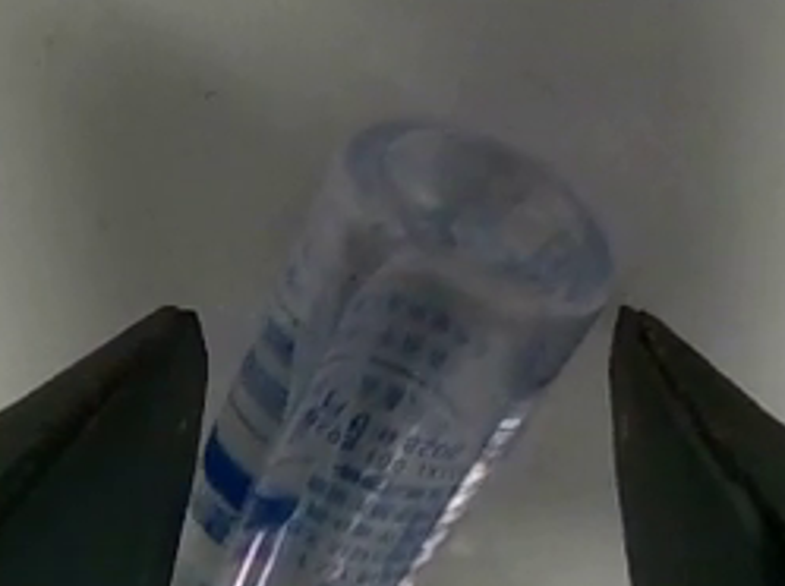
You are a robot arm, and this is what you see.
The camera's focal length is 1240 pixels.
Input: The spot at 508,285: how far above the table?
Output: 1.0 in
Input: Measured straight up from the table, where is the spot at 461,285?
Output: 1.1 in
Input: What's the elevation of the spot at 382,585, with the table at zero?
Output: 1.1 in
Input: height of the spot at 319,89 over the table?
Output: 0.0 in
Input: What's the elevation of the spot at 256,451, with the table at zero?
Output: 0.9 in
